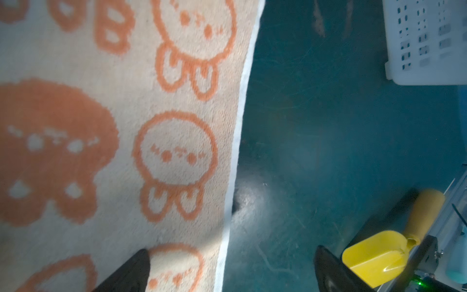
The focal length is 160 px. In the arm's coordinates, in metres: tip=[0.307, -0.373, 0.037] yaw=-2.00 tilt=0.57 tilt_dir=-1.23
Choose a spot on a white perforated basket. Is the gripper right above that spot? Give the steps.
White perforated basket: at (425, 25)
Spot straight below the gripper: (215, 225)
Gap right in the image ≈ 0.183 m
Gap up in the image ≈ 0.150 m
Image right, in the arm's axes = (cos(yaw), sin(yaw)) = (cos(-2.00), sin(-2.00)) = (-0.416, -0.909)
Image up, in the arm's axes = (-sin(yaw), cos(yaw)) = (0.909, -0.416)
Move = gap right × image right + gap up × image up = 0.183 × (-0.416, -0.909) + 0.150 × (0.909, -0.416) = (0.060, -0.229) m
Target = tip + move = (0.307, -0.373) + (0.060, -0.229) = (0.367, -0.602) m
Length of the move = √(0.060² + (-0.229)²) = 0.237 m
Lined up (within 0.02 m)? 0.237 ≥ 0.02, so no
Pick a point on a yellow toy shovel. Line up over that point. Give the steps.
Yellow toy shovel: at (377, 259)
Spot straight below the gripper: (215, 225)
Gap right in the image ≈ 0.183 m
Gap up in the image ≈ -0.068 m
Image right, in the arm's axes = (cos(yaw), sin(yaw)) = (cos(-2.00), sin(-2.00)) = (-0.416, -0.909)
Image up, in the arm's axes = (-sin(yaw), cos(yaw)) = (0.909, -0.416)
Move = gap right × image right + gap up × image up = 0.183 × (-0.416, -0.909) + (-0.068) × (0.909, -0.416) = (-0.138, -0.138) m
Target = tip + move = (0.307, -0.373) + (-0.138, -0.138) = (0.169, -0.511) m
Length of the move = √((-0.138)² + (-0.138)²) = 0.195 m
Already lined up (within 0.02 m)? 0.195 ≥ 0.02, so no
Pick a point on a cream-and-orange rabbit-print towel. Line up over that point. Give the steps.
Cream-and-orange rabbit-print towel: at (124, 77)
Spot straight below the gripper: (215, 225)
Gap right in the image ≈ -0.051 m
Gap up in the image ≈ 0.089 m
Image right, in the arm's axes = (cos(yaw), sin(yaw)) = (cos(-2.00), sin(-2.00)) = (-0.416, -0.909)
Image up, in the arm's axes = (-sin(yaw), cos(yaw)) = (0.909, -0.416)
Move = gap right × image right + gap up × image up = -0.051 × (-0.416, -0.909) + 0.089 × (0.909, -0.416) = (0.102, 0.009) m
Target = tip + move = (0.307, -0.373) + (0.102, 0.009) = (0.409, -0.364) m
Length of the move = √(0.102² + 0.009²) = 0.102 m
Already lined up (within 0.02 m)? 0.102 ≥ 0.02, so no
